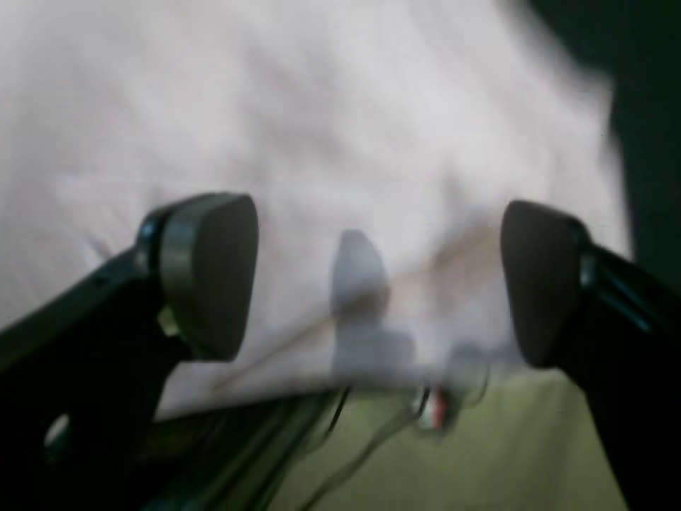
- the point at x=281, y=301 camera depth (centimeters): 20.9
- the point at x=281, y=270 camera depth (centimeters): 20.5
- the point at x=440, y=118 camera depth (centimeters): 16.7
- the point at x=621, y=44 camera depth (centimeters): 14.2
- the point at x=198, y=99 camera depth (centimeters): 20.4
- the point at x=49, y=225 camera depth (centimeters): 25.6
